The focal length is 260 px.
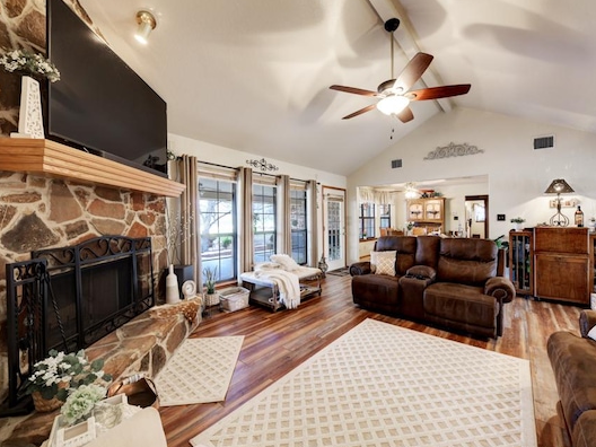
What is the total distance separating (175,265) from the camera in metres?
3.68

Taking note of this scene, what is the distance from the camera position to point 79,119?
76.0 inches

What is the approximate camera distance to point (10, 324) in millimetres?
1609

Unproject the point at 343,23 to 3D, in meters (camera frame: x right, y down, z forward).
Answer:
(0.49, -2.10, 2.62)

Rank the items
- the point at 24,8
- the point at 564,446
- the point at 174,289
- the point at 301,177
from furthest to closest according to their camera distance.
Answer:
1. the point at 301,177
2. the point at 174,289
3. the point at 24,8
4. the point at 564,446

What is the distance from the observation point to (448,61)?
3244 mm

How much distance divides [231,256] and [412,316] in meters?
3.08

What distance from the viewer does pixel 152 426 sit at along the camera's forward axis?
1.09 metres

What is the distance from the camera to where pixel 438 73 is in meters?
3.72

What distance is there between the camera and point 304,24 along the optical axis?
255cm

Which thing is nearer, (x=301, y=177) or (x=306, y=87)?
(x=306, y=87)

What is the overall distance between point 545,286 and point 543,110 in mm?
2762

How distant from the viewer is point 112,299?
8.73 ft

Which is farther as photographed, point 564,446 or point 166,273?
point 166,273

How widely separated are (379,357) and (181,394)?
1.80 m

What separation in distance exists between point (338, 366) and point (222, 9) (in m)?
3.43

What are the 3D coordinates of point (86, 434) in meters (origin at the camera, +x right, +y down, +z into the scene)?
(-0.95, 0.96, 1.27)

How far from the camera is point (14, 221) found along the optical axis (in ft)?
5.83

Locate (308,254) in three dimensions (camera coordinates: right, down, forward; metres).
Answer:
(0.29, 0.72, 6.12)

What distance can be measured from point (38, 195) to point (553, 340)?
3889mm

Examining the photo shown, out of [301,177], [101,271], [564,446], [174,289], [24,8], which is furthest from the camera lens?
[301,177]

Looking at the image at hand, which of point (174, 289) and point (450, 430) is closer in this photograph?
point (450, 430)

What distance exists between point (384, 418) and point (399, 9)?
3611 millimetres
